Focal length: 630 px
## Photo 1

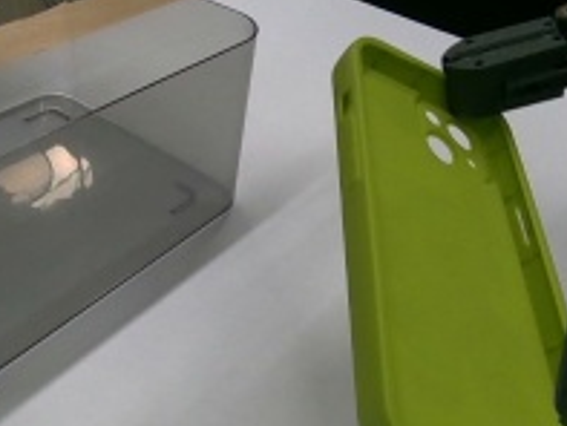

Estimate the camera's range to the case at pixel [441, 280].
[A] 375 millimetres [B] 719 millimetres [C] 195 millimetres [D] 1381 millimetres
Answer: C
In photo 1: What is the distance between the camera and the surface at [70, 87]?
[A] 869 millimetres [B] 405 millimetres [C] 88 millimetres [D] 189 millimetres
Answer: B
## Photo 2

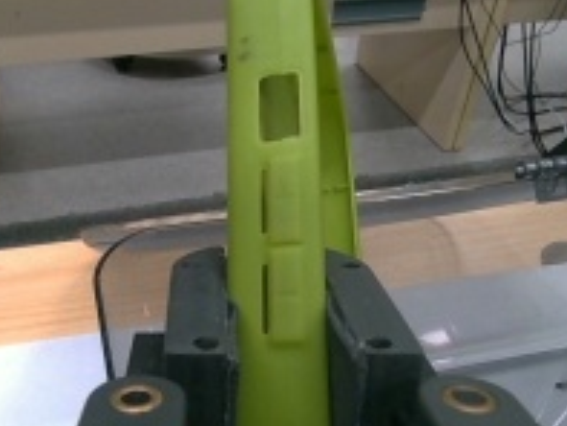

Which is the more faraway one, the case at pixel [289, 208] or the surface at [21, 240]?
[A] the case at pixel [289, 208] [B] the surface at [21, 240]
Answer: B
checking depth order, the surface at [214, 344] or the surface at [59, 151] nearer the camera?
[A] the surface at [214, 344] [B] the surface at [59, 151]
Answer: A
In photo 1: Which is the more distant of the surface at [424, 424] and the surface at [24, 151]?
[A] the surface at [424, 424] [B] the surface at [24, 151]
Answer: B
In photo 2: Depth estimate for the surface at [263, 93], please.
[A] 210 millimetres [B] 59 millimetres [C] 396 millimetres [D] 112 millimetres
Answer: D
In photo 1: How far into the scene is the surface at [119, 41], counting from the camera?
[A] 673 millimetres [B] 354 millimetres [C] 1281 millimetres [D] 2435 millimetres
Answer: B
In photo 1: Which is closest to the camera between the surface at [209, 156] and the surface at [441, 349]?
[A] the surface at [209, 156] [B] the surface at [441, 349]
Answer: B
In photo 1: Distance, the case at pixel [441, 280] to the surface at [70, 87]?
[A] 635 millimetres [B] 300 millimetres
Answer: B
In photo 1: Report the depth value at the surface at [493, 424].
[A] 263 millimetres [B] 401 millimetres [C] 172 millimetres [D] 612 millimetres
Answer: C
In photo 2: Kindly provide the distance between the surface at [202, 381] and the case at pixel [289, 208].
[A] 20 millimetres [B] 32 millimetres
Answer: B
